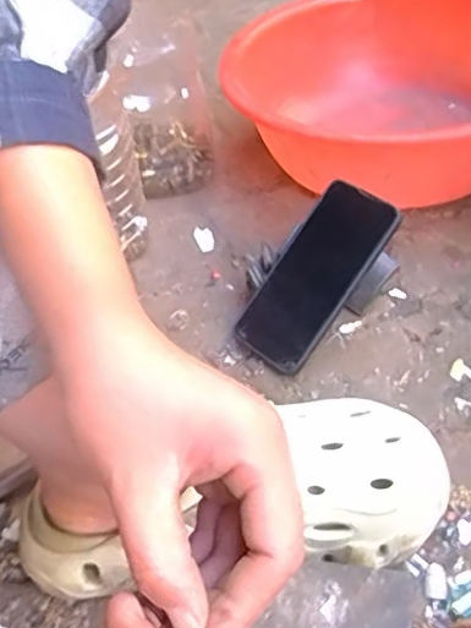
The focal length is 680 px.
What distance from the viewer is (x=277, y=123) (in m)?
0.615

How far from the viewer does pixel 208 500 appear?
28.4 centimetres

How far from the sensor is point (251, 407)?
0.810ft

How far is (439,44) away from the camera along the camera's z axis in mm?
791

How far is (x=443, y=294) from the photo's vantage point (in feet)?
1.933

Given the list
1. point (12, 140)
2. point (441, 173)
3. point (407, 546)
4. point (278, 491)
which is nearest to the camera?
point (278, 491)

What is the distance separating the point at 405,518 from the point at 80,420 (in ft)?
0.736

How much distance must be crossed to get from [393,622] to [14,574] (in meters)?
0.251

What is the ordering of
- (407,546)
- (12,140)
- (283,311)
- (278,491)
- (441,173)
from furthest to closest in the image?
1. (441,173)
2. (283,311)
3. (407,546)
4. (12,140)
5. (278,491)

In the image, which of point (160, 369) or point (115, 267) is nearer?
point (160, 369)

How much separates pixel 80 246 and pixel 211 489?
0.113 m

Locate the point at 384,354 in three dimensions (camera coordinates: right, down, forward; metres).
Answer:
(0.121, 0.033, 0.548)

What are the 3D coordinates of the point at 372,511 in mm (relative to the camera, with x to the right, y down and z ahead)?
(78, 112, 386)

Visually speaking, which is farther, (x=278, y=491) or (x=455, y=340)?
(x=455, y=340)

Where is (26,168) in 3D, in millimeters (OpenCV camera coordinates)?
(-85, -59, 281)

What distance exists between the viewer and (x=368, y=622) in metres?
0.341

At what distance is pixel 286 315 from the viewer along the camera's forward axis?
543 mm

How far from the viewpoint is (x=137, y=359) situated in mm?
259

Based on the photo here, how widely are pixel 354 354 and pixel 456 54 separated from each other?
0.443 m

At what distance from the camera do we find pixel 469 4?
755mm

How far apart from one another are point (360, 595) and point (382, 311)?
28.9 cm

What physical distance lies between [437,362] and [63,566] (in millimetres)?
312
